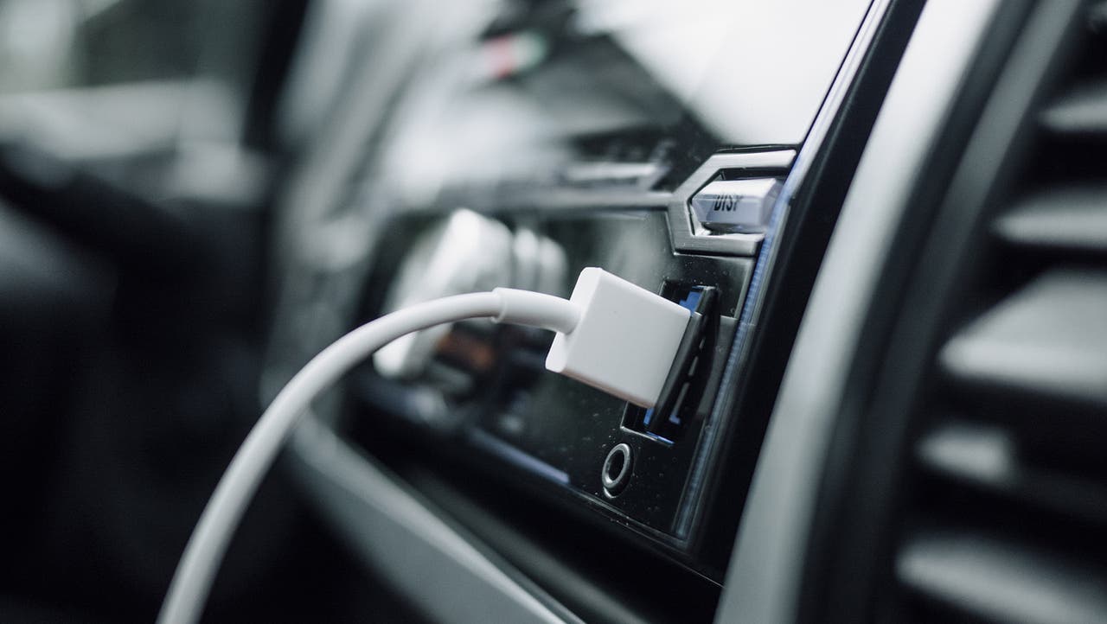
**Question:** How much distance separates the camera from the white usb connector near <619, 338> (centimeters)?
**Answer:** I'd estimate 13.4 centimeters.

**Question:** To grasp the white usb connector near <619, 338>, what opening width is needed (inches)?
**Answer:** About 0.6 inches across.

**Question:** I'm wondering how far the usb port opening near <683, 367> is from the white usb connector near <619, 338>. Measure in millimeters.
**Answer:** My estimate is 10 millimeters.

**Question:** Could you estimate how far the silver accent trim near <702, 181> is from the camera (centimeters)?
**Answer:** 15.1 centimeters from the camera.

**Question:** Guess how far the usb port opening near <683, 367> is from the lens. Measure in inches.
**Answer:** Close to 5.4 inches.

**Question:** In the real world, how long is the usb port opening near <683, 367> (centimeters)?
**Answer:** Best guess, 2.2 centimeters.

